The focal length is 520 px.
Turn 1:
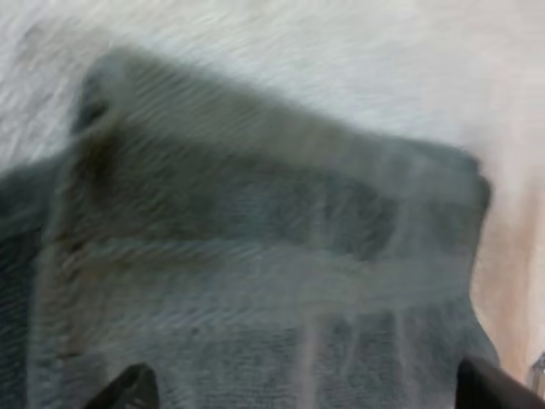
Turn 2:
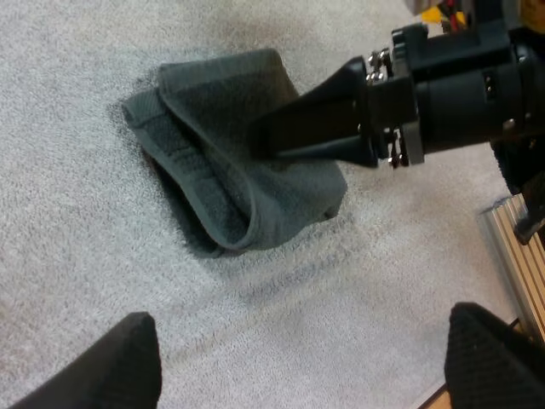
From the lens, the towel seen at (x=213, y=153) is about 35.5 cm away.
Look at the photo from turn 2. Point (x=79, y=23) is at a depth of 36.1 cm.
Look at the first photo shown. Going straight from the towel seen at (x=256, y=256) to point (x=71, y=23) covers 6.9 cm.
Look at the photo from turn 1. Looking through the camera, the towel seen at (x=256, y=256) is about 13.3 cm away.
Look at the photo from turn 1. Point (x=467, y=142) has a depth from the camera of 30.6 cm.
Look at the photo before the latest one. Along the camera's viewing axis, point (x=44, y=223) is 9.0 cm out.
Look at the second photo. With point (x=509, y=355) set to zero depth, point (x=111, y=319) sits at 24.2 cm.
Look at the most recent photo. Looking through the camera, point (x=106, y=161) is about 34.6 cm away.
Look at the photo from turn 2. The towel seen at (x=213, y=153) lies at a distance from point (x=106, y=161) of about 7.0 cm.
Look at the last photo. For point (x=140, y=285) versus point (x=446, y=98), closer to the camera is point (x=446, y=98).
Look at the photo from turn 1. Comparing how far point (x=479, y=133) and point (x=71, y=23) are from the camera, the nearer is point (x=71, y=23).
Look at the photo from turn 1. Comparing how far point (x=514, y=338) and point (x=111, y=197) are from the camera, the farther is point (x=514, y=338).
